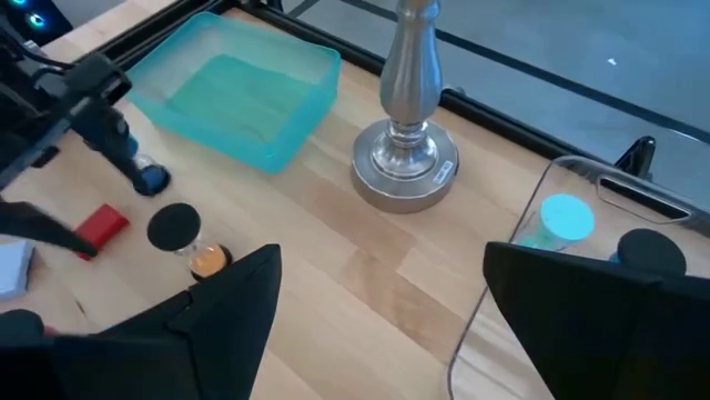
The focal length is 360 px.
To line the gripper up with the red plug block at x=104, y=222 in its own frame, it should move 30.6 centimeters to the left and 12.0 centimeters down.
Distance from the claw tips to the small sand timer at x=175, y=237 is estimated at 26.8 centimeters.
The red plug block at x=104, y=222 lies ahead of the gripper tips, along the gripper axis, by 29.1 centimeters.
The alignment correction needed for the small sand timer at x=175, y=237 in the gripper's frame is 16.8 centimeters to the left and 8.8 centimeters down.
